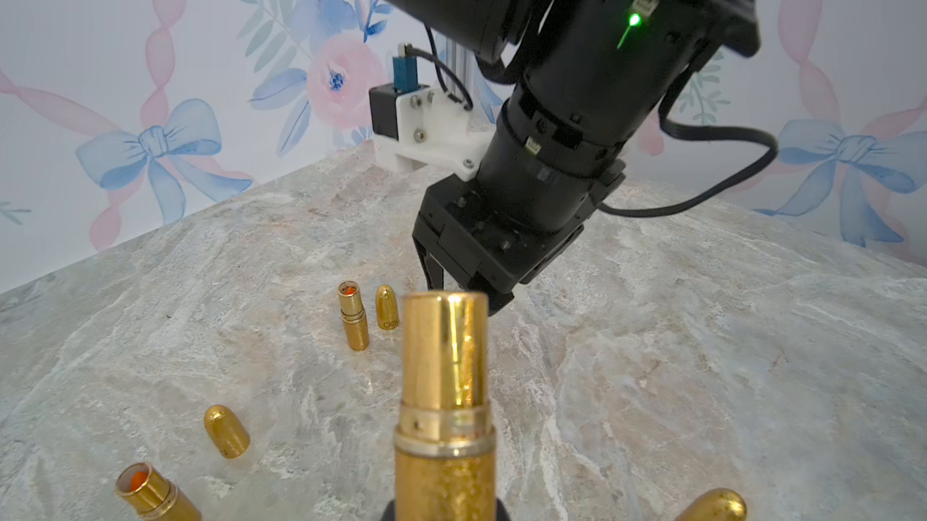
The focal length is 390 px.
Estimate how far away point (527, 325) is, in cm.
35.4
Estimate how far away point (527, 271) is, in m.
0.195
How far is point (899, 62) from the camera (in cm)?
39.2
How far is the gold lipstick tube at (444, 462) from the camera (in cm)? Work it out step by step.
Physical size: about 1.8 cm
Edges: (395, 462), (494, 462)
Size in the image = 494 - 395 = 99 px
Depth = focal length * physical size / size in the image = 390 * 1.8 / 99 = 7.1 cm
